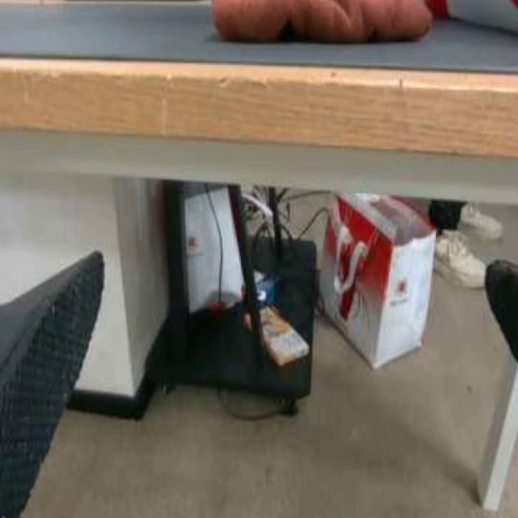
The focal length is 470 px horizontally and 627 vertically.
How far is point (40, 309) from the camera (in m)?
0.09
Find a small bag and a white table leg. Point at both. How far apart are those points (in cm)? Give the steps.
Small bag: pixel (377, 247), depth: about 129.8 cm
White table leg: pixel (511, 402), depth: about 91.9 cm
Gap in the image plane: about 28.7 cm
Depth gap = 129.8 - 91.9 = 37.9 cm
Distance = sqrt(gap in the image plane^2 + depth gap^2) = sqrt(28.7^2 + 37.9^2) = 47.5 cm
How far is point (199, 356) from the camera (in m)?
1.27
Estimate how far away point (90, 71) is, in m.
0.21
